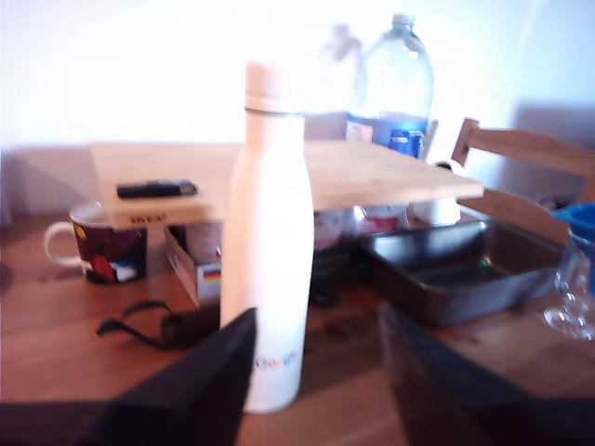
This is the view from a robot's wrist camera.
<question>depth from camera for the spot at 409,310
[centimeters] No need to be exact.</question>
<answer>48 centimeters.</answer>
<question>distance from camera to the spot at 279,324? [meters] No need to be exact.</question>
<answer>0.32 meters.</answer>
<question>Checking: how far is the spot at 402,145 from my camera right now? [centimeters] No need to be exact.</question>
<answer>76 centimeters.</answer>
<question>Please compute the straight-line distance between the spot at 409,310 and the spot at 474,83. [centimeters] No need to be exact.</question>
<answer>72 centimeters.</answer>
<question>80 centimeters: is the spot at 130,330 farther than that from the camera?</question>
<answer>Nope.</answer>
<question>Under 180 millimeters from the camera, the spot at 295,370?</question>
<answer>Nope.</answer>
